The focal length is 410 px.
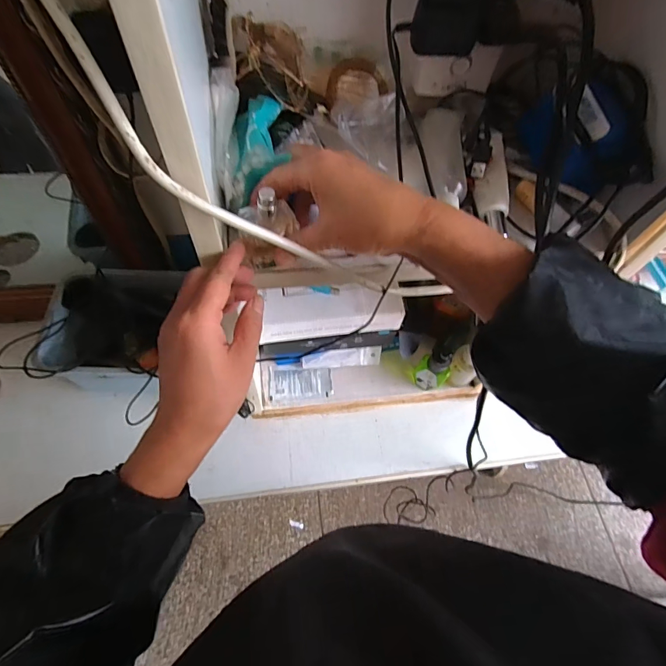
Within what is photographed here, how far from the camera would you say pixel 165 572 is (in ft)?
0.845

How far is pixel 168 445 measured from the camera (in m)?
0.259

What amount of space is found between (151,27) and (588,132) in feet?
1.113

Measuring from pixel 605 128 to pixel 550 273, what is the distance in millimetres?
197

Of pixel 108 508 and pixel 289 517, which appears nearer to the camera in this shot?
pixel 108 508

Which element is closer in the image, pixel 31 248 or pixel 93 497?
pixel 93 497

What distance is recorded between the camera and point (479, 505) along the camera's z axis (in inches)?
51.36

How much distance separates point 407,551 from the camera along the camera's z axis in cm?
25.0

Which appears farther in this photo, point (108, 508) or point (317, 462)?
point (317, 462)

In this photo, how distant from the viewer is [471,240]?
0.248m

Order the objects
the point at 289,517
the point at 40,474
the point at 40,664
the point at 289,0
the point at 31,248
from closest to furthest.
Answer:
the point at 40,664
the point at 289,0
the point at 40,474
the point at 31,248
the point at 289,517

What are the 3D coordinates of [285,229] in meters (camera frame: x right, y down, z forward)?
(-0.036, -0.079, 0.313)

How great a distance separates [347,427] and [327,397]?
5.8 cm

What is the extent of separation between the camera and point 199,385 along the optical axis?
0.852 ft

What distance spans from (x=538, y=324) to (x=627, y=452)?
0.300 ft

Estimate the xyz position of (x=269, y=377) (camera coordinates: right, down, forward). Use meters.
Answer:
(-0.103, 0.071, 0.662)

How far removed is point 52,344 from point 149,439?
398 millimetres

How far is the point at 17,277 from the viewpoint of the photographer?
2.480ft

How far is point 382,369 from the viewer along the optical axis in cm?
69.2

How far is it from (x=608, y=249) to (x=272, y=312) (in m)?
0.376

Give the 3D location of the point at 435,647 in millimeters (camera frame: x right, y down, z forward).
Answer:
(45, 137, 178)

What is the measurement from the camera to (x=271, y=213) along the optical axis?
30.0cm

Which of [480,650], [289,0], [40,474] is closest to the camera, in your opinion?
[480,650]
